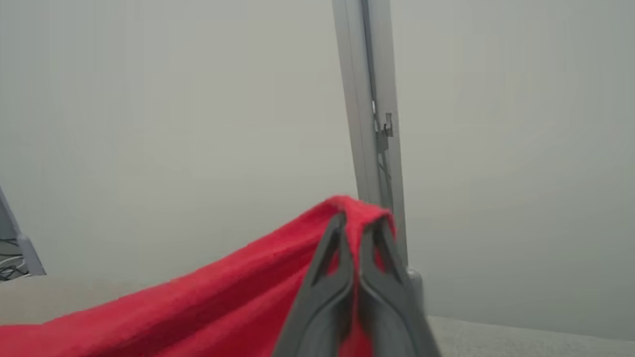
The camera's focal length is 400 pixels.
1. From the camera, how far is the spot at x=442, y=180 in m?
0.566
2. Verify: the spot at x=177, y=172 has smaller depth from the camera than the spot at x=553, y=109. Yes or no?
No
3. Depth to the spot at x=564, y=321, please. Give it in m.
0.552
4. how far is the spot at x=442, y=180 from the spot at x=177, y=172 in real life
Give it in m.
0.493
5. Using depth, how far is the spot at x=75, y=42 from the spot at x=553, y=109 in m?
0.815
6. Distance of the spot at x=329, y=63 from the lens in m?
0.569
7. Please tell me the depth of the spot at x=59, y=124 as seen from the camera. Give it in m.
0.881
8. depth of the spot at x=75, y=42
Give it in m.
0.773
